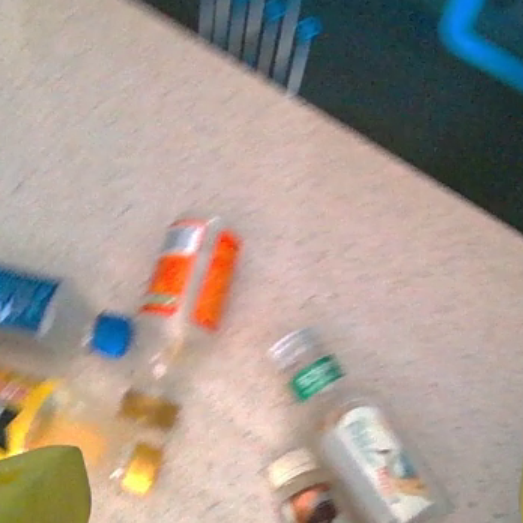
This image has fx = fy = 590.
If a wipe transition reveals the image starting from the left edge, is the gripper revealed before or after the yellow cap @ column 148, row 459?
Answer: after
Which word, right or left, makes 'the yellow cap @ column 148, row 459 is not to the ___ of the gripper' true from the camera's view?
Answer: right
